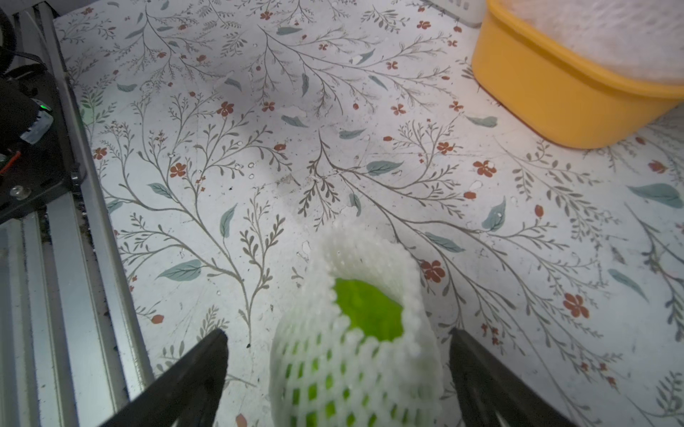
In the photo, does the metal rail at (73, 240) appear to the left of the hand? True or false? True
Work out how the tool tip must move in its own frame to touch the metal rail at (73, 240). Left 8.9 inches, then down 0.9 inches, then forward 4.1 inches
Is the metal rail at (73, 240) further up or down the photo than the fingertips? Up
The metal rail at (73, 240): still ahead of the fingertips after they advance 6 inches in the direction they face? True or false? False
